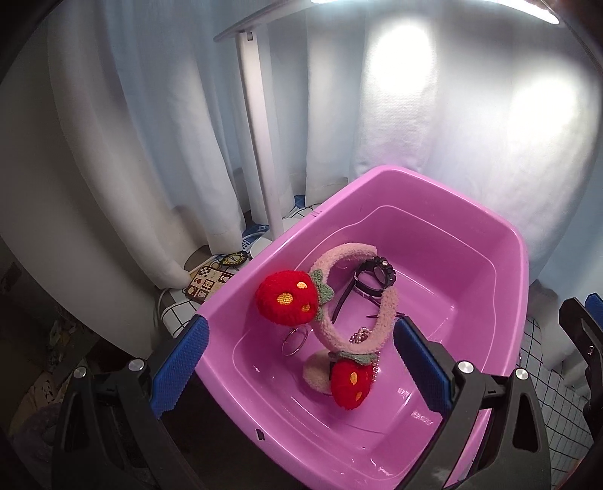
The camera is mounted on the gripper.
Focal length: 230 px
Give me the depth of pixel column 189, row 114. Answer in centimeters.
25.2

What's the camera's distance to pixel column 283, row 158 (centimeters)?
46.2

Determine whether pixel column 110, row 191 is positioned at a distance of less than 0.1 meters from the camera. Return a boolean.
False

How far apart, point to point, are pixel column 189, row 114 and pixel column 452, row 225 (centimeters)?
41.0

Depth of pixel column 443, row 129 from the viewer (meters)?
0.269

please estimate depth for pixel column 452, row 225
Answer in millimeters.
290

